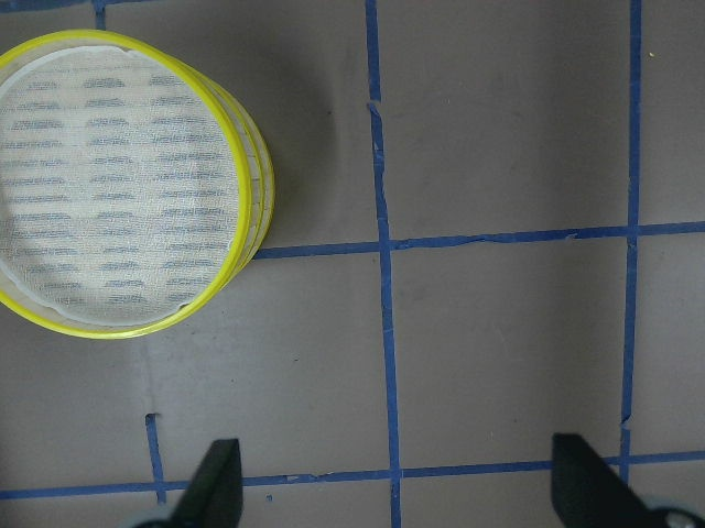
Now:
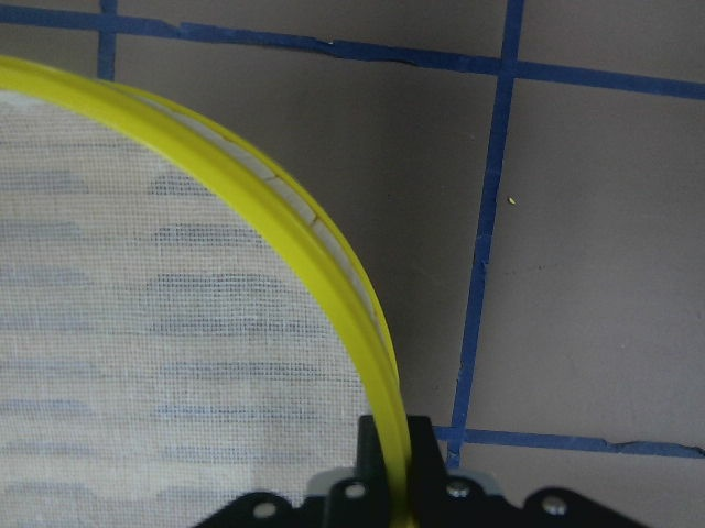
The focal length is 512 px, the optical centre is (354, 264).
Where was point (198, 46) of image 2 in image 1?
out of view
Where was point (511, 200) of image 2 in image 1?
[651, 54]
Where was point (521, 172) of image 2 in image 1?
[656, 33]
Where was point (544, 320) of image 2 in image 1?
[685, 136]
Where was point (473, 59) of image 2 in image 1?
out of view
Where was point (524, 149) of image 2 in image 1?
[656, 16]
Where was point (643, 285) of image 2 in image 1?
out of view
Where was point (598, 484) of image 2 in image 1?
out of view
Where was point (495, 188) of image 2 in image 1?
[639, 47]
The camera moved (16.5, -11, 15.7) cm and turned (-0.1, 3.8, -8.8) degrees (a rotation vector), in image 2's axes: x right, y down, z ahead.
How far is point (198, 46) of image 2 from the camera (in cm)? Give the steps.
Same point in image 1: out of view, so can't triangulate
Depth by eye ≈ 29.9 cm
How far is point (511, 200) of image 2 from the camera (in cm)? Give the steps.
Same point in image 1: (651, 54)
Lens distortion: small
Corrected for the turn = (651, 54) rotated by (0.1, -3.8, 8.8) degrees = (635, 104)
Shift in x = 635 − 511 = 124 px
Pixels from centre = 635 − 354 = 281 px
Depth = (focal length × move right − pixels from centre × move ahead) ÷ shift = (512 × 16.5 − 281 × 15.7) ÷ 124 = (8448 − 4411.7) ÷ 124 = 4036.3 ÷ 124 = 32.6 cm
